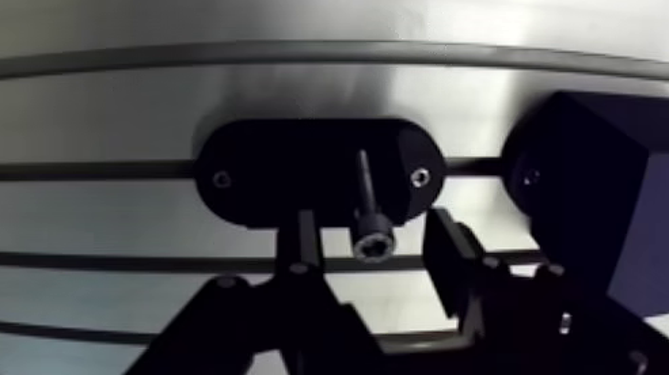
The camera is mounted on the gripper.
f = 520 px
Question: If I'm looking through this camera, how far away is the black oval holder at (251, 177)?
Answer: 20.9 cm.

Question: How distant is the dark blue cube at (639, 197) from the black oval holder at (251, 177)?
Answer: 14.9 cm.

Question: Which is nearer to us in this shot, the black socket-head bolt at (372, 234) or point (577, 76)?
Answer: The black socket-head bolt at (372, 234).

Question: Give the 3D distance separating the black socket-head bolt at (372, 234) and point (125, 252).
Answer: 12.8 cm.

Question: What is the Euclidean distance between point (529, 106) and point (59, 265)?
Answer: 24.0 cm.

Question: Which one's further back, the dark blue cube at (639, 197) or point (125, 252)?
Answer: Point (125, 252).

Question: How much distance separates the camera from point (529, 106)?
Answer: 21.9 cm.

